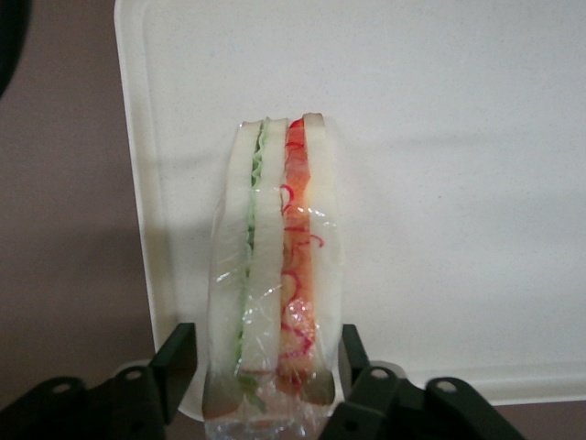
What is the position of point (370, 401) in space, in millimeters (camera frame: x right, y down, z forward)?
(21, 49, 98)

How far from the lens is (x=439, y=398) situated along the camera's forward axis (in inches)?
3.94

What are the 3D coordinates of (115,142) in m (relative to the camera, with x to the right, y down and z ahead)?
(-0.106, -0.049, 0.209)

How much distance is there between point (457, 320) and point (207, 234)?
0.164 meters

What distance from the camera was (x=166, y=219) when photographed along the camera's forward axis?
0.212m

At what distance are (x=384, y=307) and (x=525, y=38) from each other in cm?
17.5

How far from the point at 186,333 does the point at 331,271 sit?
0.067m

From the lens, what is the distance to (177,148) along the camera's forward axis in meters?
0.207

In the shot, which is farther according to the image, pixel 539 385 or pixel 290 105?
pixel 539 385

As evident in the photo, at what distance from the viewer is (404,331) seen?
22.2 cm

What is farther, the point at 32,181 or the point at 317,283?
the point at 32,181

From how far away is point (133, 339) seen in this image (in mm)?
225

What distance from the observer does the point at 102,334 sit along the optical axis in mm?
225

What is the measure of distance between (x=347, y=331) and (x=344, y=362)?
0.013 m

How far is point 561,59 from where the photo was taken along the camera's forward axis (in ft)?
0.660

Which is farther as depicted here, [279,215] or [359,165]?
[359,165]

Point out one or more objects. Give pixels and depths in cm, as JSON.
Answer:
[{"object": "cream tray", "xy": [458, 183], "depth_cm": 21.0}, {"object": "sandwich", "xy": [276, 276], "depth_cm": 14.5}]

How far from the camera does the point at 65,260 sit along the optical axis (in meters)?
0.219
